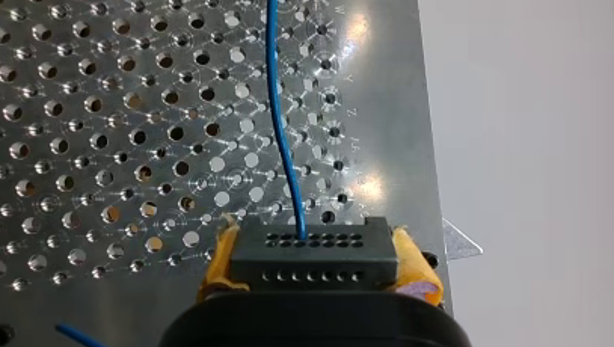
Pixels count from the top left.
The camera is separated from pixel 240,118 by 0.261 m.
From the viewpoint of this photo, pixel 142,290 is 0.252 m away.
From the look of it, pixel 409,109 is 0.280 m from the camera.
A string stretched from the perforated table near 97,141 to pixel 142,290 would measure 0.086 m.
Comparing how far pixel 463,14 and the perforated table near 97,141 are from the camera, the farther is pixel 463,14.
The range from the camera to pixel 97,18 is 0.247 m.
